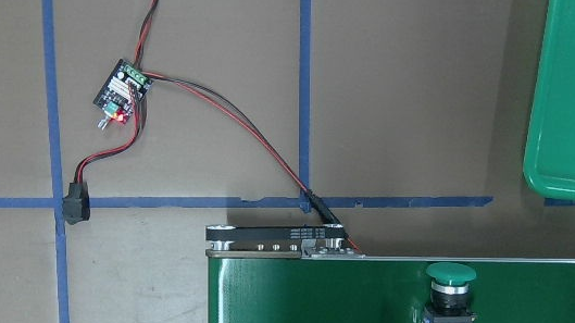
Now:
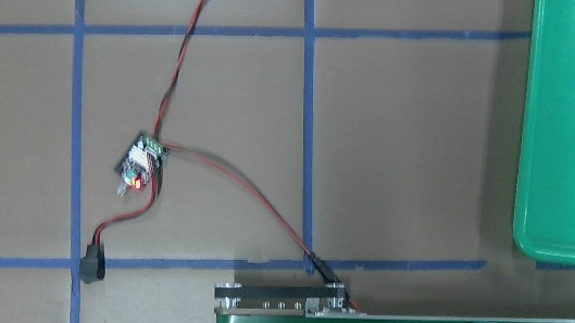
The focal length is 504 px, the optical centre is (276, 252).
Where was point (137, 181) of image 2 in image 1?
[119, 113]
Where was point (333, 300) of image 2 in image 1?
[330, 241]
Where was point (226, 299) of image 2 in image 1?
[218, 242]
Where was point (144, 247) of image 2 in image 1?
[130, 184]
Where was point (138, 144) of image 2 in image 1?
[118, 74]
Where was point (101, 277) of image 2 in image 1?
[86, 217]
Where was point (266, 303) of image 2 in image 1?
[260, 246]
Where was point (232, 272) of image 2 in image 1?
[224, 210]
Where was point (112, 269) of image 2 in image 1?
[97, 208]
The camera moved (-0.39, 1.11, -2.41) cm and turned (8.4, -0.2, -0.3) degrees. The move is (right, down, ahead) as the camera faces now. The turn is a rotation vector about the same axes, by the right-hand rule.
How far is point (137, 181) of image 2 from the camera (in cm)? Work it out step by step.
Match in image 1: (119, 113)
Lens distortion: small
Corrected for the turn = (119, 113) rotated by (-8.4, 0.2, 0.3) degrees = (126, 189)
Parallax in x = 126 - 137 = -11 px
Pixels from centre = 126 - 276 = -150 px
Depth = (focal length * move right - pixels from centre * move ahead) / parallax = (504 * (-0.39) - (-150) * (-2.41)) / (-11) = (-196.56 - 361.5) / (-11) = -558.06 / (-11) = 50.7 cm
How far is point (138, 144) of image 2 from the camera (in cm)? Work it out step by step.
Match in image 1: (118, 74)
Lens distortion: small
Corrected for the turn = (118, 74) rotated by (-8.4, 0.2, 0.3) degrees = (127, 153)
Parallax in x = 127 - 138 = -11 px
Pixels from centre = 127 - 276 = -149 px
Depth = (focal length * move right - pixels from centre * move ahead) / parallax = (504 * (-0.39) - (-149) * (-2.41)) / (-11) = (-196.56 - 359.09) / (-11) = -555.65 / (-11) = 50.5 cm
